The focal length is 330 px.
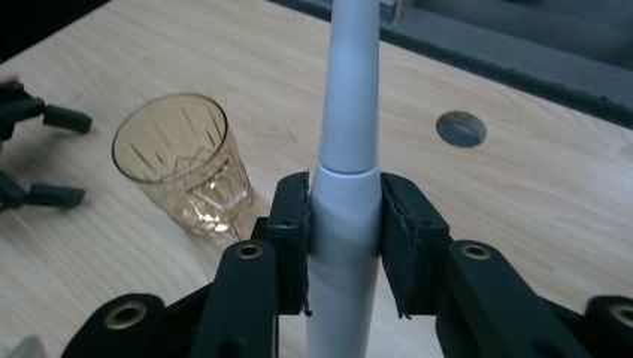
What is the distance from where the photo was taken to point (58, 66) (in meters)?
0.422

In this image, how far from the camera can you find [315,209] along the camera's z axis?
90 mm

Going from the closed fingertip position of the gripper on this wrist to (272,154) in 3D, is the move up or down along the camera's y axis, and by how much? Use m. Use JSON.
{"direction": "up", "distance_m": 0.031}

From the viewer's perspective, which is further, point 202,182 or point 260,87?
point 260,87

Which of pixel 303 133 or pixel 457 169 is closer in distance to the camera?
pixel 457 169

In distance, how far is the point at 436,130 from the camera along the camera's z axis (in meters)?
0.333

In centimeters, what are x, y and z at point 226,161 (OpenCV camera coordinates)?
(-6.0, -1.1, 21.9)

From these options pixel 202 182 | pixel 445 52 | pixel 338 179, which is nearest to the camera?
pixel 338 179

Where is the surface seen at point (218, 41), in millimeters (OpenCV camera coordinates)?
(-129, -183, 430)

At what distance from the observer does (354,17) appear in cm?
7.1

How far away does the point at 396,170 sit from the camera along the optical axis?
12.13 inches

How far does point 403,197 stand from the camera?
8.6 centimetres

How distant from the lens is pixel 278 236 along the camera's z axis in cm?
7.4

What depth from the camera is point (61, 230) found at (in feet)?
0.963

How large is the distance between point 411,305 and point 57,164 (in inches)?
15.47

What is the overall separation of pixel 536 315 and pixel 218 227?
25.0 cm

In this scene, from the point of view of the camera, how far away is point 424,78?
0.371 m

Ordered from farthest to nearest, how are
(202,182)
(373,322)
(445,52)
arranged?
(445,52), (373,322), (202,182)

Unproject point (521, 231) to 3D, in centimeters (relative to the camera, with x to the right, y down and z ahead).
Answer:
(17.1, 4.4, 26.8)

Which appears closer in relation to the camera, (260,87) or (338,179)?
(338,179)

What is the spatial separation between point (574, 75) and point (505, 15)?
1.305ft

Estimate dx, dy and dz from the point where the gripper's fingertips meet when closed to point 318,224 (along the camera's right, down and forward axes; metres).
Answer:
(-0.008, 0.006, -0.022)

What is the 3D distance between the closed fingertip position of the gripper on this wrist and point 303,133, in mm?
234

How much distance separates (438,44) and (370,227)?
140.7 centimetres

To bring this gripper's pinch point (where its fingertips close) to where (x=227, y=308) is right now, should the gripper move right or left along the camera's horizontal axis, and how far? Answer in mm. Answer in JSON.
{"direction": "left", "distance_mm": 24}

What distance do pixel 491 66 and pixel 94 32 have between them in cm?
124.8

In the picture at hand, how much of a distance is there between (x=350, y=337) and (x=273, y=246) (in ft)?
0.190
